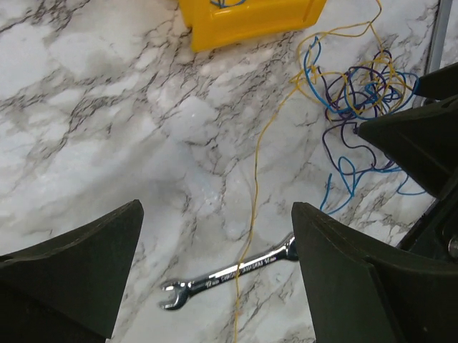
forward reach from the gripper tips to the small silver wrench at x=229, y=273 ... 1.1 centimeters.
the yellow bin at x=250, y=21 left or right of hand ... Right.
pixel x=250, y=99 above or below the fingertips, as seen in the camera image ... Above.
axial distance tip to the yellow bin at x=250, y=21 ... 14.6 centimeters.
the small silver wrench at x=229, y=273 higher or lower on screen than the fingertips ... Lower.
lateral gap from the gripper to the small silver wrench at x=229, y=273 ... Right 0.5 centimeters.
